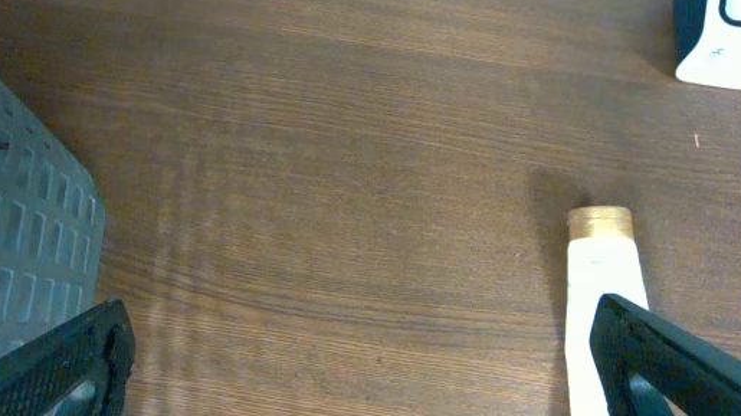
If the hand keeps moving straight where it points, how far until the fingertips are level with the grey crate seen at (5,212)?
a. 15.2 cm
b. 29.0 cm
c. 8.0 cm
a
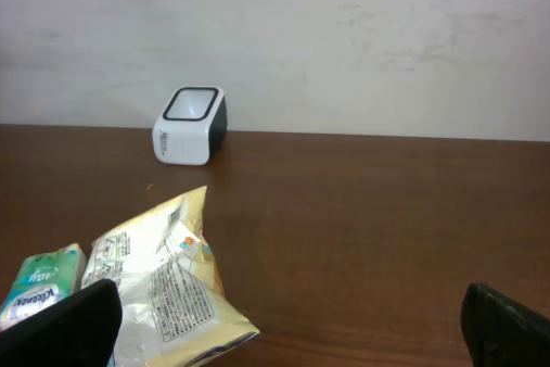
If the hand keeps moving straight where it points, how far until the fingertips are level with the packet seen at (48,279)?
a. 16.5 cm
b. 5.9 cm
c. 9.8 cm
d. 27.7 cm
a
